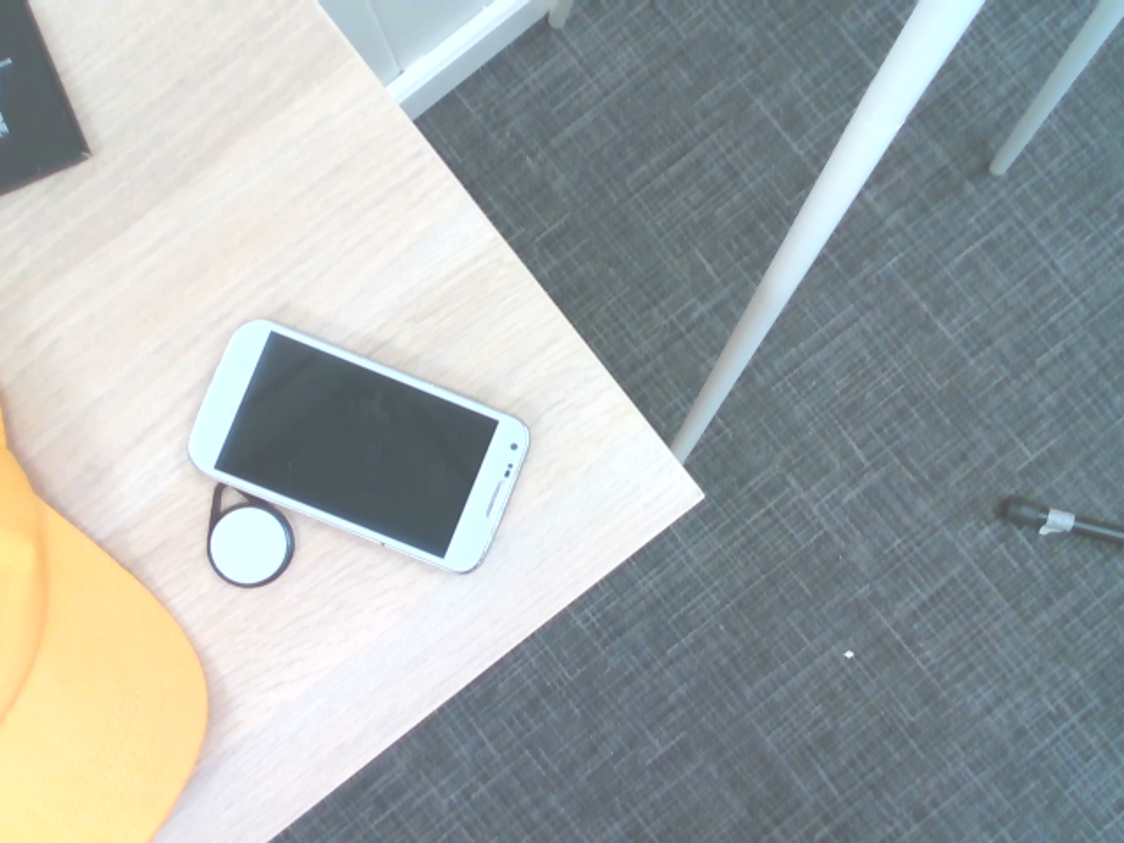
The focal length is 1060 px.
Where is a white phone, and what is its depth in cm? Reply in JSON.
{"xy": [357, 441], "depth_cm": 42.2}
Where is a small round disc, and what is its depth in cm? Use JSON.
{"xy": [246, 547], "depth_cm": 42.7}
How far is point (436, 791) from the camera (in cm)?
120.9
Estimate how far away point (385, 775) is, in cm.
121.0
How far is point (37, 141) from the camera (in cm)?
43.4
